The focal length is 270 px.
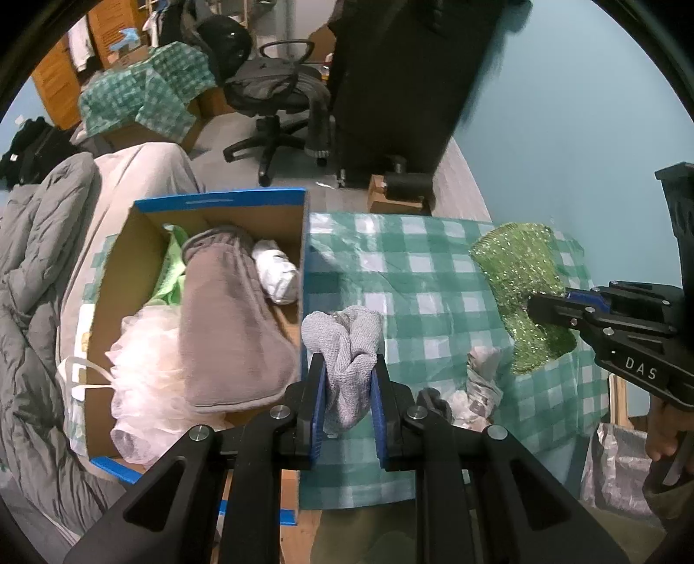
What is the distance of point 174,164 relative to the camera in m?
0.830

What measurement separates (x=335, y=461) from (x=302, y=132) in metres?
1.626

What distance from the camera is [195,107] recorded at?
50.38 inches

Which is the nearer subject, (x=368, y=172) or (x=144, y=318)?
(x=144, y=318)

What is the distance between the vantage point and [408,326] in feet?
1.067

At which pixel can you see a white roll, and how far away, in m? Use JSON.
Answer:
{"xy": [277, 273], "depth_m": 0.278}

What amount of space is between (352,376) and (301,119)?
163.5cm

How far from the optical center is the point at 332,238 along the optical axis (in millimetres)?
360

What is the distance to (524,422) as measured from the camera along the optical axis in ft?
0.929

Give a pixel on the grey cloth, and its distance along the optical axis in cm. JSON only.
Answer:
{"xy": [349, 347], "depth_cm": 11.8}

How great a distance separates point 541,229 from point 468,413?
21.3cm

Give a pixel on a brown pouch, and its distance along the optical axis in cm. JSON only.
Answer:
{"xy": [225, 321], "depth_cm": 21.5}

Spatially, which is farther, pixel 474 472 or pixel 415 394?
pixel 415 394

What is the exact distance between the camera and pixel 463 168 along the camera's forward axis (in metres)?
0.905

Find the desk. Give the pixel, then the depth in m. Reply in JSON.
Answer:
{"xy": [433, 269], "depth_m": 0.359}

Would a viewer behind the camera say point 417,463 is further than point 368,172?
No

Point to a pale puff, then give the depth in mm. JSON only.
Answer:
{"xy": [143, 347], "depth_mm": 188}

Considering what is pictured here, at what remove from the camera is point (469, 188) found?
881mm

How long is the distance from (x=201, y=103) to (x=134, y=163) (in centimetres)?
108.3

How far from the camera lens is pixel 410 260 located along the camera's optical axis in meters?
0.359

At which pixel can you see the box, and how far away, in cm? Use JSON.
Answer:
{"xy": [219, 201], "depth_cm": 25.5}

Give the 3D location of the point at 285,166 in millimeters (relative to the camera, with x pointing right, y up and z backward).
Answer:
(-330, 692, -1322)

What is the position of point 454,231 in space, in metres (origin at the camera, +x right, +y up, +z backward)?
(0.171, 0.096, -0.386)
